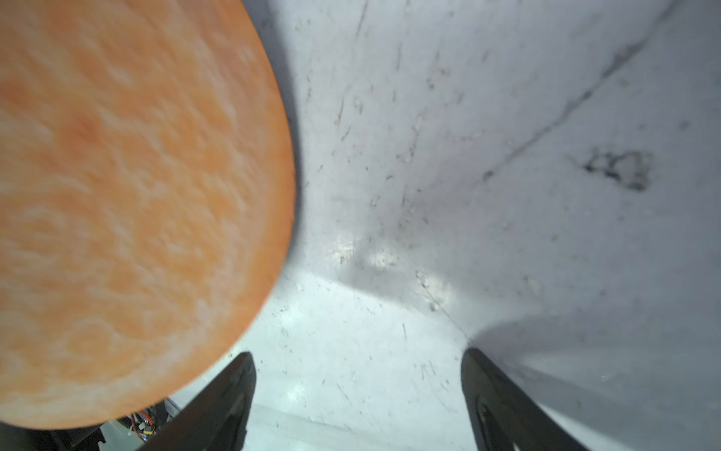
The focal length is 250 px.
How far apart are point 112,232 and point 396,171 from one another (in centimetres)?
8.7

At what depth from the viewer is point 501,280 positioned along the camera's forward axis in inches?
3.30

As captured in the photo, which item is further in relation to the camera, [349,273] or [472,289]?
[349,273]

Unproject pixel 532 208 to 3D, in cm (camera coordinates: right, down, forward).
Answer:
(5.2, -0.4, 7.4)

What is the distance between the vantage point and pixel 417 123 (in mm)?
83

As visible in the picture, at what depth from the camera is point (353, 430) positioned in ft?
0.473

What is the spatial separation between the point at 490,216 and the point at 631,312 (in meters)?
0.043

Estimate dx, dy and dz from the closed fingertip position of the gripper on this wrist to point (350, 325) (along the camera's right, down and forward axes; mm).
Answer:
(-3, -4, 28)

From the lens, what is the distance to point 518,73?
67mm

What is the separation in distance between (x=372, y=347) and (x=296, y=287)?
0.048 meters

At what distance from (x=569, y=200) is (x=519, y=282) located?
1.06 inches

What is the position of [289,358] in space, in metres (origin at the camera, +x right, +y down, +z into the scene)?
(-0.041, 0.078, 0.155)

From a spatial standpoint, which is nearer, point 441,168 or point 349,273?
point 441,168

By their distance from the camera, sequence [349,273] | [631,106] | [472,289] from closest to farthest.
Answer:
[631,106]
[472,289]
[349,273]

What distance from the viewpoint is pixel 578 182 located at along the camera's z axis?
68mm

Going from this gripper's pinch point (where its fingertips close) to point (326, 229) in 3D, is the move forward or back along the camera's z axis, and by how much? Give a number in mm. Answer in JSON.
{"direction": "forward", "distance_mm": 18}

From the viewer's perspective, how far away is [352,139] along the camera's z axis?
9.5cm

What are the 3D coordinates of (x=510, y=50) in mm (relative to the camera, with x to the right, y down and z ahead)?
(41, -42, 67)

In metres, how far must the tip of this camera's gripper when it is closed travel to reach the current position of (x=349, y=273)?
0.035

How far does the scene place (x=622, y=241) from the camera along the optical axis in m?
0.067

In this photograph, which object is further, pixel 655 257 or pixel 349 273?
pixel 349 273

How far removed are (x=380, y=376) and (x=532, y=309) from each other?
0.075 m

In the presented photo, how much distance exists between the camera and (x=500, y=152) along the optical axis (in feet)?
0.243

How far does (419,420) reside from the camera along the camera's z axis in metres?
0.119

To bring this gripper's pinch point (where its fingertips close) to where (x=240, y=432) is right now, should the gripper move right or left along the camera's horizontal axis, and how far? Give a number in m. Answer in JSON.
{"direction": "left", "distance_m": 0.039}

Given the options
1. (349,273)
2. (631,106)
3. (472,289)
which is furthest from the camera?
(349,273)

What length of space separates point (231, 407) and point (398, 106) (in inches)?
4.14
